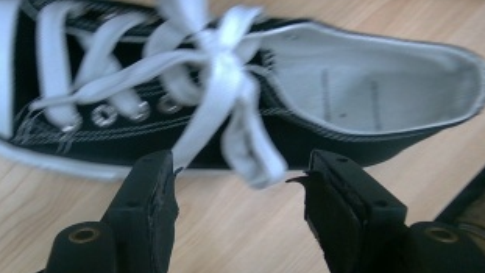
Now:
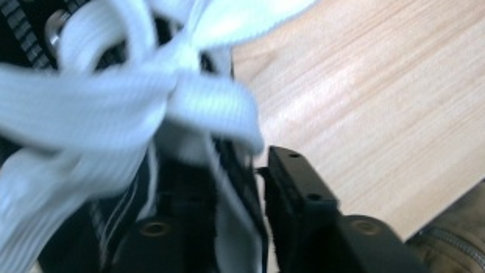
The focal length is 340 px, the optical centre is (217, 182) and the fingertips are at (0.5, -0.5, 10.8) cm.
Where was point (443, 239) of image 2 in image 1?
[468, 231]
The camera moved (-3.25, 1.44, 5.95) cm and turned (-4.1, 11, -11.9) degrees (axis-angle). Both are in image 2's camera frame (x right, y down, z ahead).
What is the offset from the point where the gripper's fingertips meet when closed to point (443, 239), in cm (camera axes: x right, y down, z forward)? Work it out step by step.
Match in image 1: (468, 231)
Lens distortion: small
Corrected for the turn = (468, 231) rotated by (4.1, -11, 11.9) degrees = (366, 241)
Disparity in x = 366 - 443 = -77 px
Pixels from centre = 366 - 217 = 149 px
Depth = (focal length * move right - pixels from centre * move ahead) / disparity = (340 * (-3.25) - 149 * 5.95) / (-77) = (-1105 - 886.55) / (-77) = -1991.55 / (-77) = 25.9 cm
Right of the camera ~ 17.5 cm
Down from the camera ~ 4.3 cm
Offset = (right, down, depth) - fingertips = (17.5, 4.3, 25.9) - (0.5, -0.5, 10.8) = (17.0, 4.8, 15.1) cm
If I closed now, would that point be between the fingertips? no
